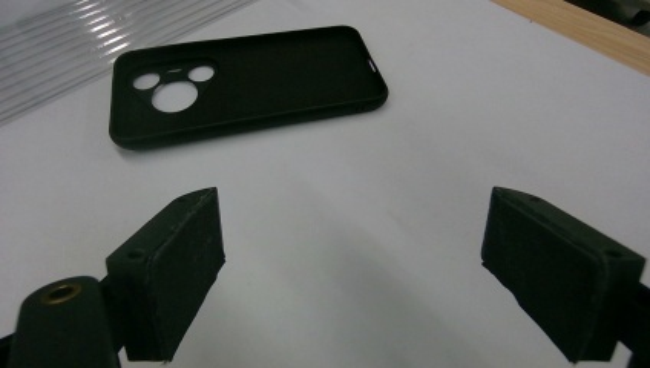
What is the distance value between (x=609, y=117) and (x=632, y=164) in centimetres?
3.8

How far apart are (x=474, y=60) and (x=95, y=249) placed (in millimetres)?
265

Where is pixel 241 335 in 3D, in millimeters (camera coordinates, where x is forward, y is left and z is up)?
(144, 36, -66)

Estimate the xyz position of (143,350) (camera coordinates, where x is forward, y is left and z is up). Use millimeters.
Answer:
(66, 36, -33)

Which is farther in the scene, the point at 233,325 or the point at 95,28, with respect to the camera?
the point at 95,28

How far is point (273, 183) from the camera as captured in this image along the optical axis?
184mm

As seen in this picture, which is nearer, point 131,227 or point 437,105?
point 131,227

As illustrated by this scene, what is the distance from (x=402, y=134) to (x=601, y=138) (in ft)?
0.409

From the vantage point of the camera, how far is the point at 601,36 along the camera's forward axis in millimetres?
292

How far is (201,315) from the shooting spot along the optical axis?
0.485 ft

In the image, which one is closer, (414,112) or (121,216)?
(121,216)

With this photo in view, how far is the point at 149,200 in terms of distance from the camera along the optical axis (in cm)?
17.7

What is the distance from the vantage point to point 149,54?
0.228 m

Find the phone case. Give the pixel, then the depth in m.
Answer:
(253, 78), 0.224 m

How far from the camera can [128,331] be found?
0.065 m

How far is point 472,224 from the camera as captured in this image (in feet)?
0.569

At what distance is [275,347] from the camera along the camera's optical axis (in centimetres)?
14.2

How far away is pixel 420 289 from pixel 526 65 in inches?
7.43

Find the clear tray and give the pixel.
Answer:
[98,52]
